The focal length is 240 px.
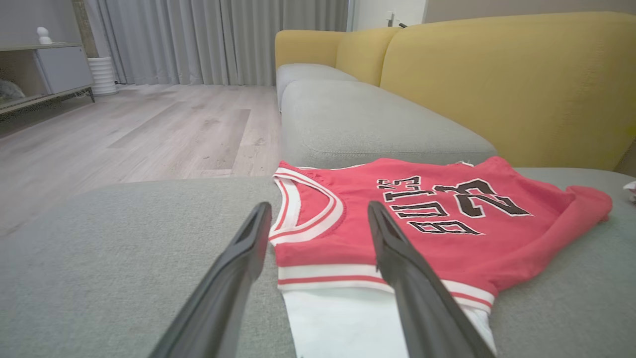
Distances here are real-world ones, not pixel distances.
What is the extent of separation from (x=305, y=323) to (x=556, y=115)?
2.503ft

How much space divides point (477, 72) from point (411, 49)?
49.4 cm

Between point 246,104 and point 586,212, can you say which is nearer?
point 586,212

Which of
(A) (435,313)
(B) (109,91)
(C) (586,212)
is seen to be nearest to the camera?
(A) (435,313)

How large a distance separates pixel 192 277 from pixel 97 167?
1.34 meters

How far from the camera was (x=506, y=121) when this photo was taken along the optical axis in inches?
26.95

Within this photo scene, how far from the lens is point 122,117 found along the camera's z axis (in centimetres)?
179.1

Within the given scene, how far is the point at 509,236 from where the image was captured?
241mm

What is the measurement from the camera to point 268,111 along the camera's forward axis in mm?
2129

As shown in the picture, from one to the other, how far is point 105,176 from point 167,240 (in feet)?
3.80

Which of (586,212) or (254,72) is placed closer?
(586,212)

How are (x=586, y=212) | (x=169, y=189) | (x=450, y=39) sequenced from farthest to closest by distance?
(x=450, y=39)
(x=169, y=189)
(x=586, y=212)

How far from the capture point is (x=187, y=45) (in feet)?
9.63

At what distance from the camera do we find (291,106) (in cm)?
95.0

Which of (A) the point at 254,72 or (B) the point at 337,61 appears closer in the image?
(B) the point at 337,61

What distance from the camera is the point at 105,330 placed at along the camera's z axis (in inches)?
6.18

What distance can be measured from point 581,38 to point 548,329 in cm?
70.9

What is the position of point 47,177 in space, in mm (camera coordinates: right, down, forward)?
(-1203, -56, 1014)

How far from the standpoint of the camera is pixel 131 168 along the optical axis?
1.12 metres

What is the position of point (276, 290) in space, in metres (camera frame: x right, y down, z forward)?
(-0.033, 0.077, 0.187)

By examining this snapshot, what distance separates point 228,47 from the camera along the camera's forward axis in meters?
3.04

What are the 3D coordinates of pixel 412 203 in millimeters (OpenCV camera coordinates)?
(113, 15, 292)

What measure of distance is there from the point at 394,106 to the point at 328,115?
28.3 centimetres
